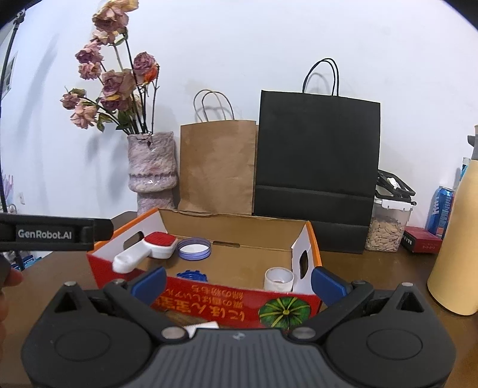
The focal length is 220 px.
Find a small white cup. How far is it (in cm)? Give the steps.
Position in the image: (278, 278)
Endpoints: (264, 278), (293, 281)
Span in pixels = √((293 - 264)² + (281 - 278)²) = 29 px
Actual span ≈ 4.4 cm
Distance from the camera = focal length × actual span / span in pixels = 220 × 4.4 / 29 = 33.4 cm
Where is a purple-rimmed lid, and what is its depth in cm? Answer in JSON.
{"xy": [194, 248], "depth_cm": 42.3}
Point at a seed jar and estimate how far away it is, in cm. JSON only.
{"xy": [387, 227], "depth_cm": 41.1}
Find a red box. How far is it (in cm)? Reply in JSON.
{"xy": [421, 242], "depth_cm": 39.3}
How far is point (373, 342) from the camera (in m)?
0.045
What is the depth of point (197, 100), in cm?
52.4
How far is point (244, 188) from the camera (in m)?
0.491
